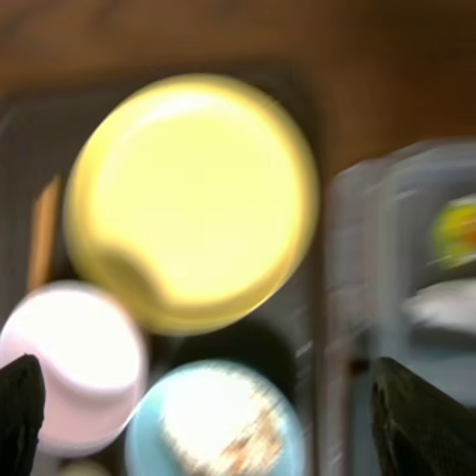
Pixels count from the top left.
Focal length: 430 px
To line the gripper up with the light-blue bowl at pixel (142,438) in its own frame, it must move 22 cm down.
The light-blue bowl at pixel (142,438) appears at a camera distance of 34 cm.
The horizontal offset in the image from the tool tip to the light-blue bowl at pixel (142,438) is 5 cm to the left.
